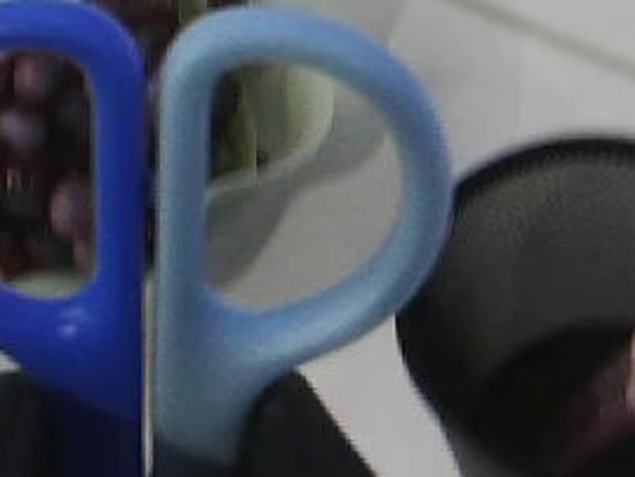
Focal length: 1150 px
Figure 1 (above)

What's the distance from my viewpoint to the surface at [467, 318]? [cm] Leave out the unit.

31.6

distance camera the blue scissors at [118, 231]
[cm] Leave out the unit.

10.1

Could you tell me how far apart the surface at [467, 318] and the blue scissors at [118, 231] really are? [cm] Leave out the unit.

22.3

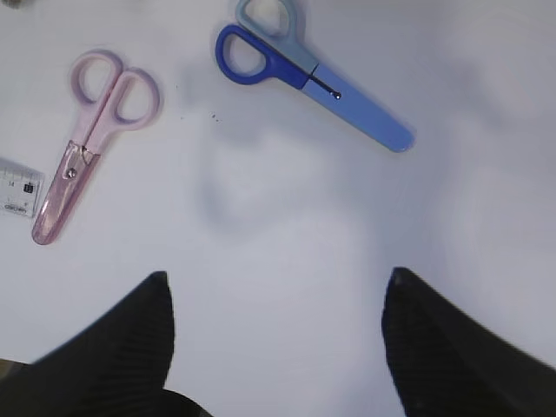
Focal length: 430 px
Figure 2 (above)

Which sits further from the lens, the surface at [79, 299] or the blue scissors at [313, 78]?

surface at [79, 299]

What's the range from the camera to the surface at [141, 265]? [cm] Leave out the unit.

26.9

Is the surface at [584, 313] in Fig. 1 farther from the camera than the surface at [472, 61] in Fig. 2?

yes

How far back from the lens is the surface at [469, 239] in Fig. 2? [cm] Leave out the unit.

25.3

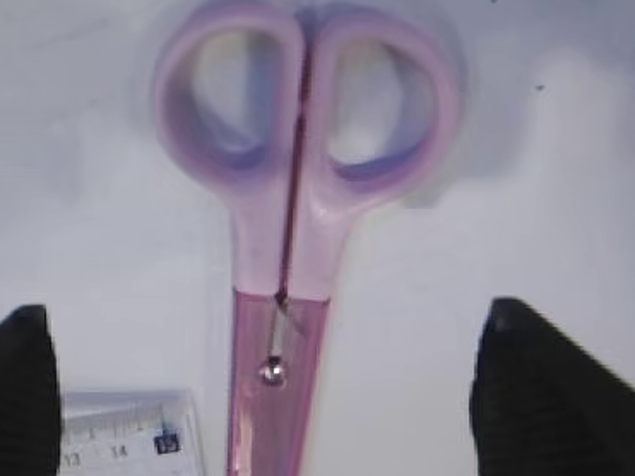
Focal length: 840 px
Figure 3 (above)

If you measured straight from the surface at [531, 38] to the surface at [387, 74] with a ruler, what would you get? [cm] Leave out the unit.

2.4

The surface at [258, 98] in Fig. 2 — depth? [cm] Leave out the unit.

24.6

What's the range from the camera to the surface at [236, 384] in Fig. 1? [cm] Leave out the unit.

10.8

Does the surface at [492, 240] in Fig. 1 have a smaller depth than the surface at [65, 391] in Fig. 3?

no

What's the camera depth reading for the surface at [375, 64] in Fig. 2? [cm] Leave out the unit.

23.9

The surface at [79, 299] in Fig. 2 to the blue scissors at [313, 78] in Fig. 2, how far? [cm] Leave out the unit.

20.1

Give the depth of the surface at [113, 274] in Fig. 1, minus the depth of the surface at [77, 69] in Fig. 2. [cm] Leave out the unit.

-14.4

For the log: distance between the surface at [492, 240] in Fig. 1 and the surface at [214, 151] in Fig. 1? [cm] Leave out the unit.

11.3

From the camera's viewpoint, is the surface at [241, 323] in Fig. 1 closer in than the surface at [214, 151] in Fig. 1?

yes

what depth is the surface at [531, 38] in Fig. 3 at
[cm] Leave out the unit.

14.1

